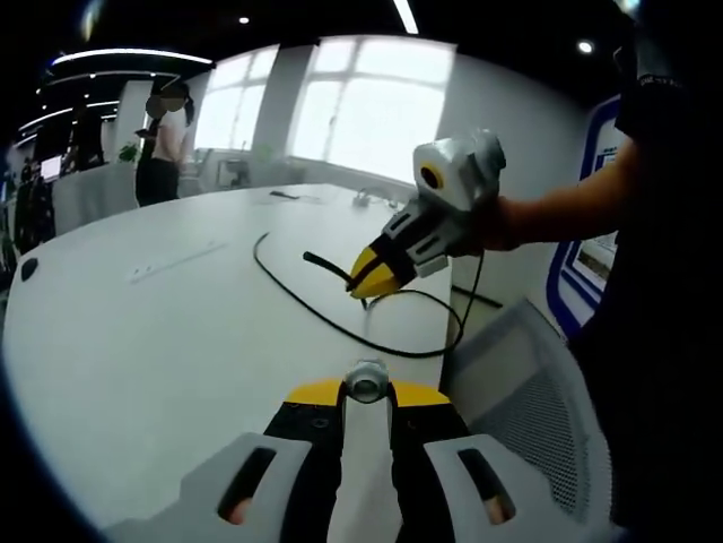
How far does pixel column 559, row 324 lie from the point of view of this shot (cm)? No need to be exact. 149 centimeters.
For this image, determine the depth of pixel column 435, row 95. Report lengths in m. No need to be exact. 1.85 meters.
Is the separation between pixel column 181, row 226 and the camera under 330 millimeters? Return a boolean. False
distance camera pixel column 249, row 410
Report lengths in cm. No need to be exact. 22 centimeters.
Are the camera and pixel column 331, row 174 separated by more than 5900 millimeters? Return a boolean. False
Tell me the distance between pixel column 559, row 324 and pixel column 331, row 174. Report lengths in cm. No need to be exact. 278 centimeters.
